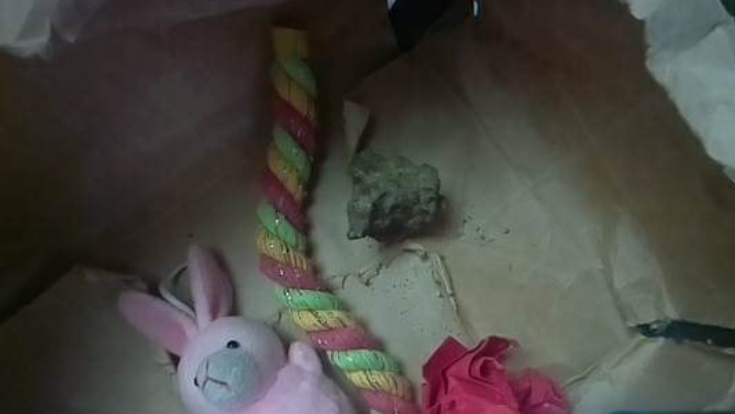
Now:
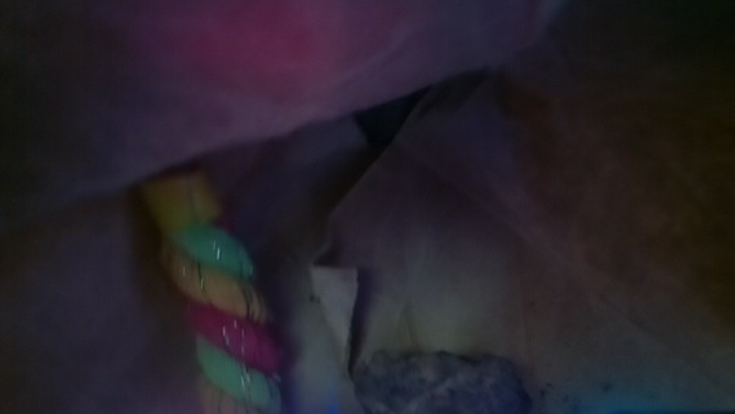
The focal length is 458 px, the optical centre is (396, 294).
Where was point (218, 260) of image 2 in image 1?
[301, 80]
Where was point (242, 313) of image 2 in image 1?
[304, 114]
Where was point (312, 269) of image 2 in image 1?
[345, 101]
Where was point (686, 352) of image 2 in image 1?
[559, 220]
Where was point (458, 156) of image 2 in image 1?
[450, 64]
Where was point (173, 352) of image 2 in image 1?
[258, 134]
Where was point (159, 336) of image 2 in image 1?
[253, 122]
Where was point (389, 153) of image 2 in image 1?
[412, 53]
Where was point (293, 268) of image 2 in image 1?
[338, 105]
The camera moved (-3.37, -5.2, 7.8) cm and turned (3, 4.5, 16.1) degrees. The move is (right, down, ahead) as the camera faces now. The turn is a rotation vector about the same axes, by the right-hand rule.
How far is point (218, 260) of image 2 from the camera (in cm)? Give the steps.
Match in image 1: (301, 80)
Lens distortion: small
Corrected for the turn = (301, 80) rotated by (-3, -4.5, -16.1) degrees = (213, 143)
Parallax in y = 143 - 260 = -117 px
Pixels from centre = 143 - 294 = -151 px
Depth = (focal length * move down - pixels from centre * move ahead) / parallax = (458 * (-5.2) - (-151) * 7.8) / (-117) = (-2381.6 - (-1177.8)) / (-117) = -1203.8 / (-117) = 10.3 cm
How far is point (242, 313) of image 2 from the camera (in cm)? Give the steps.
Match in image 1: (304, 114)
Lens distortion: small
Corrected for the turn = (304, 114) rotated by (-3, -4.5, -16.1) degrees = (225, 175)
Parallax in y = 175 - 313 = -138 px
Pixels from centre = 175 - 294 = -119 px
Depth = (focal length * move down - pixels from centre * move ahead) / parallax = (458 * (-5.2) - (-119) * 7.8) / (-138) = (-2381.6 - (-928.2)) / (-138) = -1453.4 / (-138) = 10.5 cm
